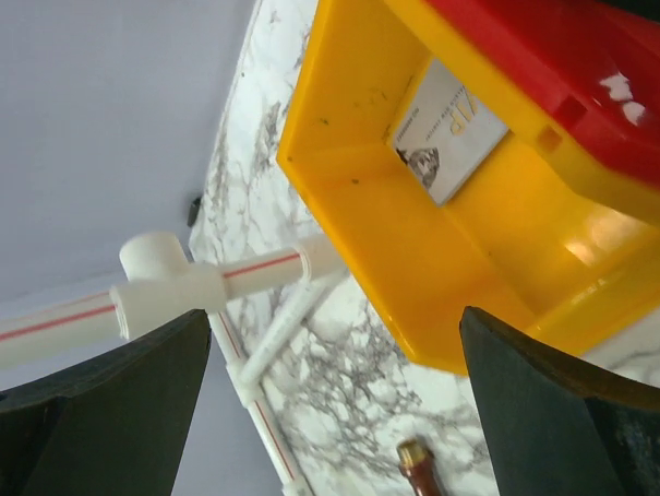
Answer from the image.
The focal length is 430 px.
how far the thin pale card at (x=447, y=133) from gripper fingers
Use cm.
13.5 cm
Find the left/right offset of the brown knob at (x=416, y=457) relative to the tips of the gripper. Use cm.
Right: 5.5 cm
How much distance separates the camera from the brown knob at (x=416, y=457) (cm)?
32.7 cm
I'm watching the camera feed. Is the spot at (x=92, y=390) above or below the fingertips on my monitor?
Below
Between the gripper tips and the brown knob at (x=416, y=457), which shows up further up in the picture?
The gripper tips
